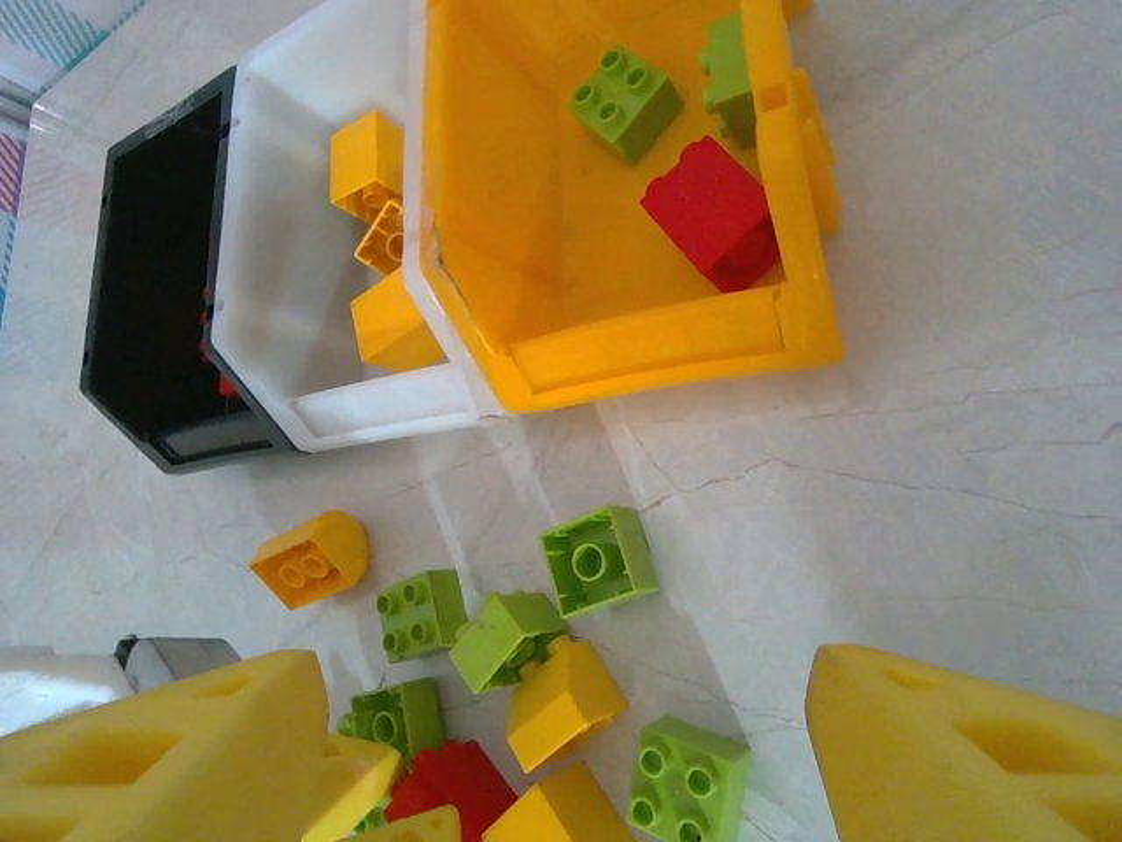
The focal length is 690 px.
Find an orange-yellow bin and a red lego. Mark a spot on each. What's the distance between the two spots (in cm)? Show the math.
Orange-yellow bin: pixel (574, 302), depth ≈ 28.4 cm
Red lego: pixel (707, 202), depth ≈ 22.6 cm
Offset across the image ≈ 4.8 cm
Depth offset = 28.4 − 22.6 = 5.8 cm
Total distance = √(offset across the image² + depth offset²) = √(4.8² + 5.8²) = 7.5 cm
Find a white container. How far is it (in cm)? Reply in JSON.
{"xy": [290, 279], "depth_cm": 33.1}
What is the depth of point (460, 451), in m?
0.312
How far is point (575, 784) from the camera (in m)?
0.242
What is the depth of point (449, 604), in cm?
28.8
